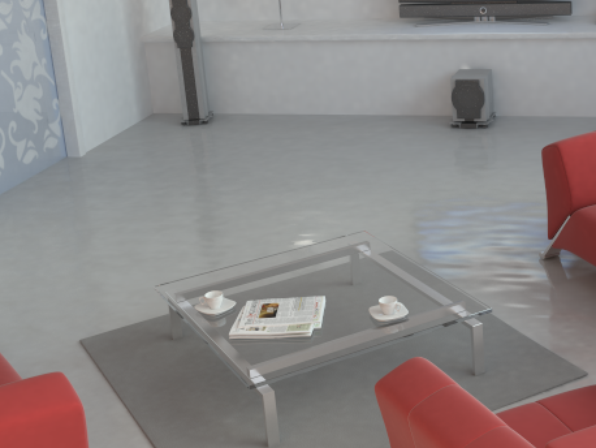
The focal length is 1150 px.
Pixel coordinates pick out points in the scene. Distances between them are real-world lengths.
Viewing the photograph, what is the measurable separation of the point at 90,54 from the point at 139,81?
2.52ft

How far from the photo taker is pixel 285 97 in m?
9.19

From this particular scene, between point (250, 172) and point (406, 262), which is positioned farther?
point (250, 172)

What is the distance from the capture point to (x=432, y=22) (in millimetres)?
8872

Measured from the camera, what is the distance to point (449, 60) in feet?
28.2

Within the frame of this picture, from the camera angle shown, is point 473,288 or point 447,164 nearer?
point 473,288

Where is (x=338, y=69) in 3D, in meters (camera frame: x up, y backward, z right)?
(1.20, -8.95, 0.32)

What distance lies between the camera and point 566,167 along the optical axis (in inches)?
219

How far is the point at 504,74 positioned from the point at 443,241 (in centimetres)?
255

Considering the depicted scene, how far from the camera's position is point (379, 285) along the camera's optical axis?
17.0 feet

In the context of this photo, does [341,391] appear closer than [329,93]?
Yes

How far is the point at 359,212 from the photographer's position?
6.94 meters

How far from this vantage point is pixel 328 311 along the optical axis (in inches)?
196

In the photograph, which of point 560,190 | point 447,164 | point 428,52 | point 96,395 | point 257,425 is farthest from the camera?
point 428,52

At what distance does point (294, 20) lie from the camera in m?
9.55

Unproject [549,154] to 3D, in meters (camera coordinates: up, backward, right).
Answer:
(0.34, -5.65, 1.25)

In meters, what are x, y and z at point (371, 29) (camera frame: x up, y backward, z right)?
(1.51, -8.90, 0.57)

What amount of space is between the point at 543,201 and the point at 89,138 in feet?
11.9

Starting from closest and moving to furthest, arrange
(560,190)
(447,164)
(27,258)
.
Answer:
(560,190) → (27,258) → (447,164)

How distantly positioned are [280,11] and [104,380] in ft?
15.5

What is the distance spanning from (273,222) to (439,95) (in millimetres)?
2376

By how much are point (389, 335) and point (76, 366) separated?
5.10 feet

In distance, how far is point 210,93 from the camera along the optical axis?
942cm
